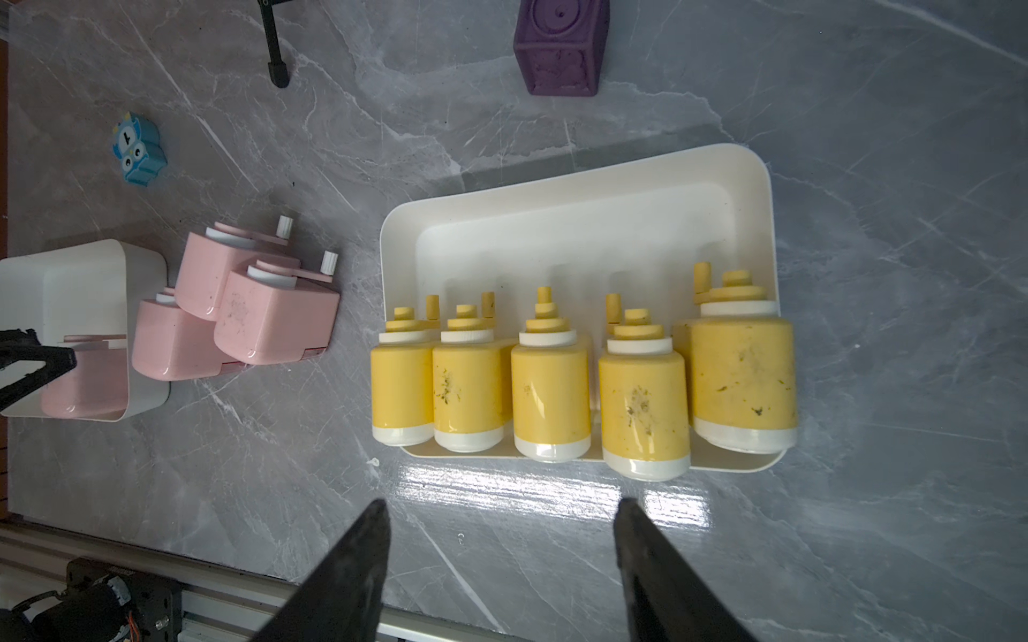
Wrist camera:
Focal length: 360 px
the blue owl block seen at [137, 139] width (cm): 5.4
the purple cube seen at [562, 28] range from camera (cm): 23.8
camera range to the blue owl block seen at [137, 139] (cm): 41.9
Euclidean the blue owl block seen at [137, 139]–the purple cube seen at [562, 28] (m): 0.500
